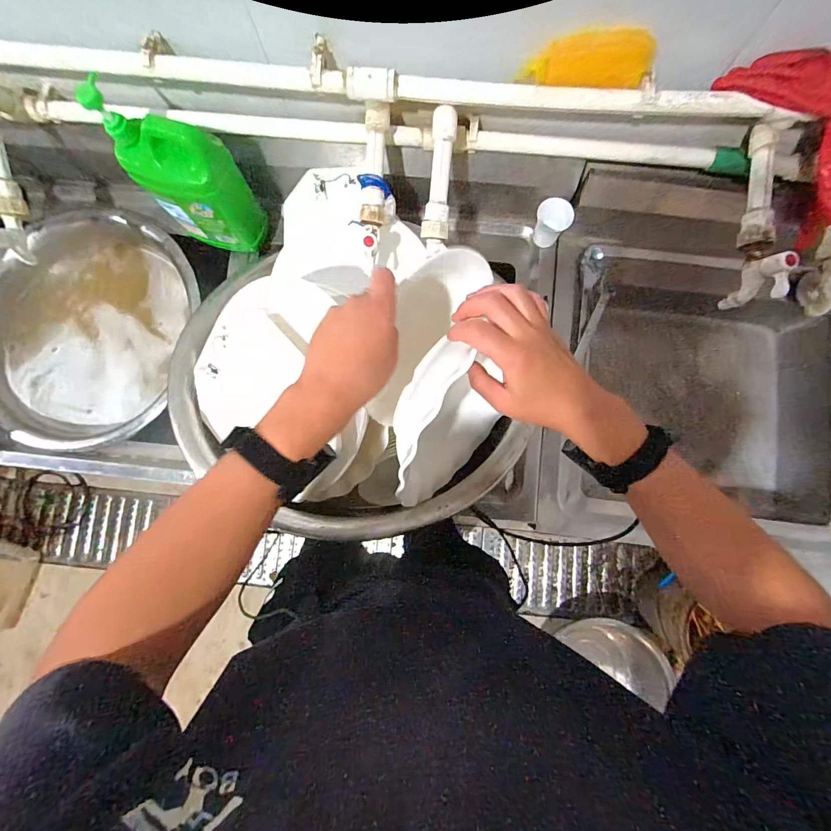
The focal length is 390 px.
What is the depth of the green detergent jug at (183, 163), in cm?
62.3
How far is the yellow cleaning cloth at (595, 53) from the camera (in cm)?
49.4
